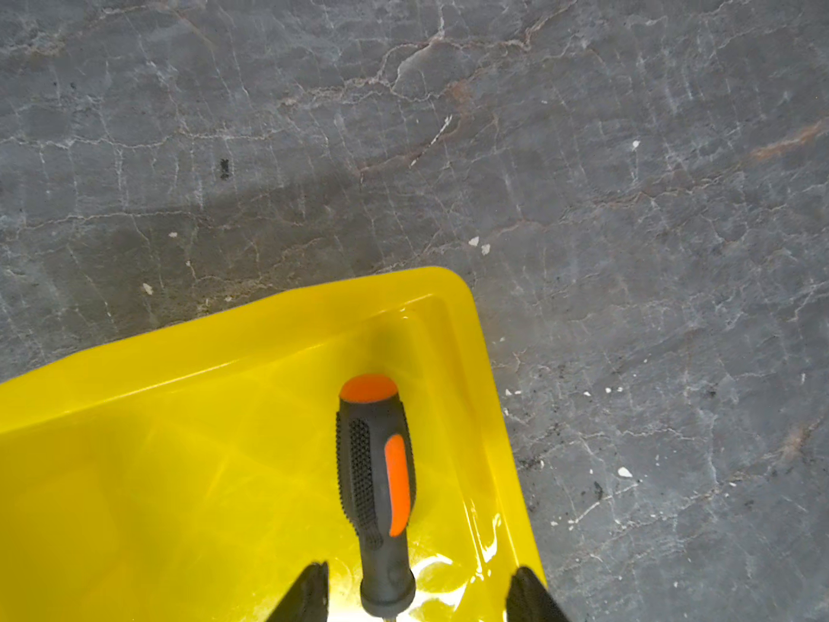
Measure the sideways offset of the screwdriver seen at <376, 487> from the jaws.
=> left 14mm
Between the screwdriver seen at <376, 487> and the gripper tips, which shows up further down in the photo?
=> the gripper tips
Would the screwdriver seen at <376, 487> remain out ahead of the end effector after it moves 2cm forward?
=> yes
